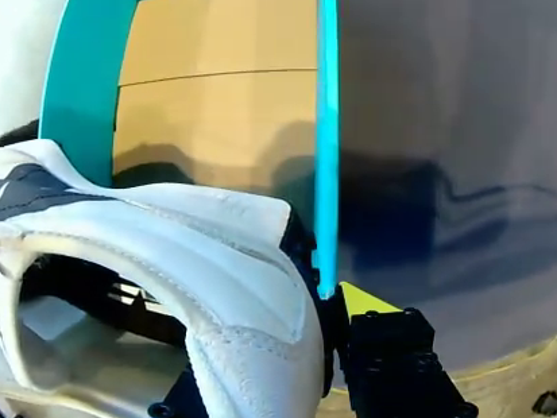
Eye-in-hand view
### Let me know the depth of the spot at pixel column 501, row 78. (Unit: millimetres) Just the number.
279

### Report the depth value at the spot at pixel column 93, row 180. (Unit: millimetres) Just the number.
314

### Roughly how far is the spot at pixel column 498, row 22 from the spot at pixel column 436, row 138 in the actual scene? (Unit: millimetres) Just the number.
238

